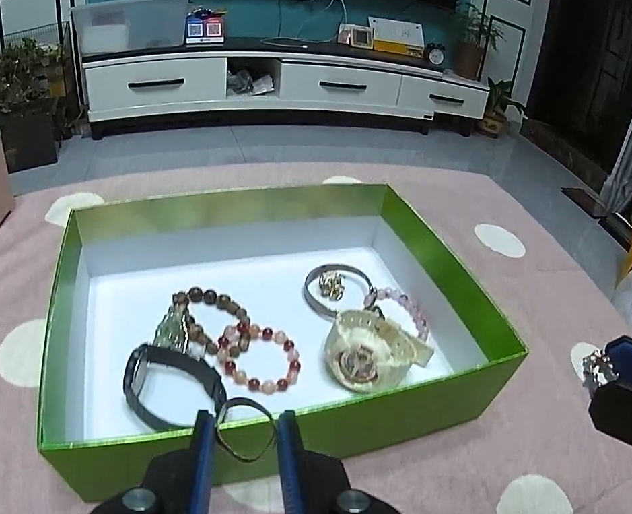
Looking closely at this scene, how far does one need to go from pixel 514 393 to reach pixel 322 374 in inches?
6.48

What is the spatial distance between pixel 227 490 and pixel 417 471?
0.402ft

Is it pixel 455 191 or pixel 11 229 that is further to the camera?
pixel 455 191

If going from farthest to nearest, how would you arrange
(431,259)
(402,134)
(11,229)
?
(402,134) > (11,229) > (431,259)

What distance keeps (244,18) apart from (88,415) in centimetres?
205.4

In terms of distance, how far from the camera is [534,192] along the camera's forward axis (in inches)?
74.71

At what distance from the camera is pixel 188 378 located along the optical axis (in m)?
0.263

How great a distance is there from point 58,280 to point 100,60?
1.614 meters

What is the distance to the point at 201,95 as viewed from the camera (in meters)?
1.680

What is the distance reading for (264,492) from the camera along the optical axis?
211mm

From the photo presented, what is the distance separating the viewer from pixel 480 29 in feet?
6.811

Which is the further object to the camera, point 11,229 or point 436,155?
point 436,155

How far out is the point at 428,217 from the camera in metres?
0.496

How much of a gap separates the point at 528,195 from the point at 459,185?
5.011ft

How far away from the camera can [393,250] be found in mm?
385

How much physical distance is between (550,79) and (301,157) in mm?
2149

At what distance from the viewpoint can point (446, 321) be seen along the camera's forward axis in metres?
0.316

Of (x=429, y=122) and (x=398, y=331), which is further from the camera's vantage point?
(x=429, y=122)

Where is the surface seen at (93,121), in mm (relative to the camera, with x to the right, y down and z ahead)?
(-943, -635, 1573)

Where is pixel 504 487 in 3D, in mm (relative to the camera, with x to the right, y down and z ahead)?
(139, 150, 233)

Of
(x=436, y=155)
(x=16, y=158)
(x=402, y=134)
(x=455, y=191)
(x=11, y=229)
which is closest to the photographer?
(x=11, y=229)

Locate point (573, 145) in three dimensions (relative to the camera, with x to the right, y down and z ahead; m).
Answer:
(1.786, -0.811, 2.376)

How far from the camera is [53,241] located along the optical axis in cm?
36.1
